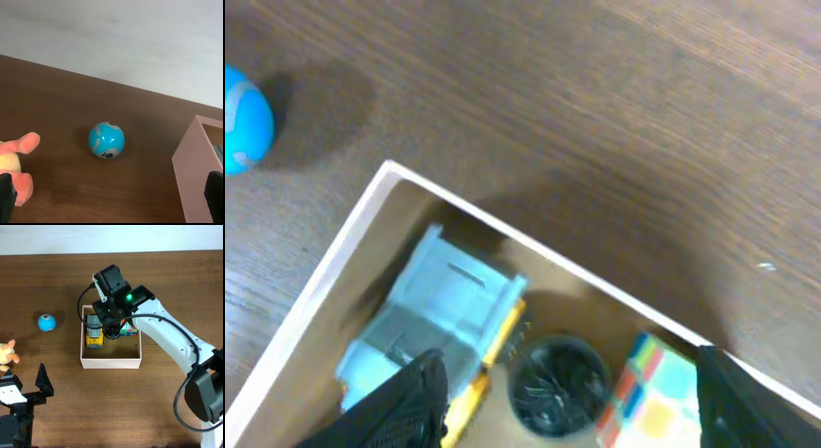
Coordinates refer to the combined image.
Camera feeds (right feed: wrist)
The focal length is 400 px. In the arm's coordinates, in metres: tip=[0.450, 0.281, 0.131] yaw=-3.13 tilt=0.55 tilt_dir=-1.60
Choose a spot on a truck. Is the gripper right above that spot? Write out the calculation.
Truck: pixel (435, 316)
Where the gripper would land: (555, 312)
Offset right in the picture ≈ -0.050 m
Offset up in the picture ≈ 0.005 m
Picture right, in the arm's axes = (cos(yaw), sin(yaw)) = (cos(-3.13), sin(-3.13)) = (-1.000, -0.012)
Picture up, in the arm's axes = (-sin(yaw), cos(yaw)) = (0.012, -1.000)
Move = offset right * picture right + offset up * picture up = -0.050 * (-1.000, -0.012) + 0.005 * (0.012, -1.000) = (0.050, -0.004) m
Target = tip + move = (0.450, 0.281) + (0.050, -0.004) = (0.500, 0.277) m
Length of the move = sqrt(0.050^2 + (-0.004)^2) = 0.050 m
Lined up (within 0.02 m)? 0.050 >= 0.02, so no
